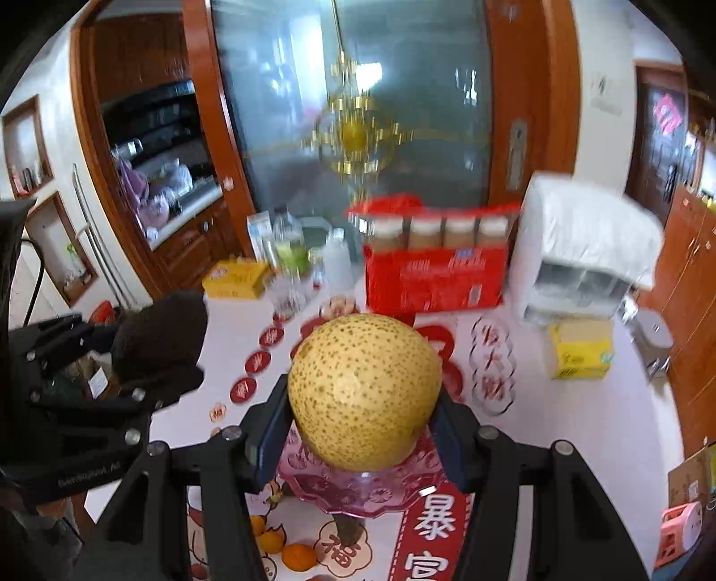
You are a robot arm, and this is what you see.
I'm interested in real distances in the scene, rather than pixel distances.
Euclidean the spot at x=165, y=193–the spot at x=507, y=238: 64.9 inches
distance from camera to the spot at x=386, y=462: 3.4 inches
the spot at x=165, y=193 depth value: 46.2 inches
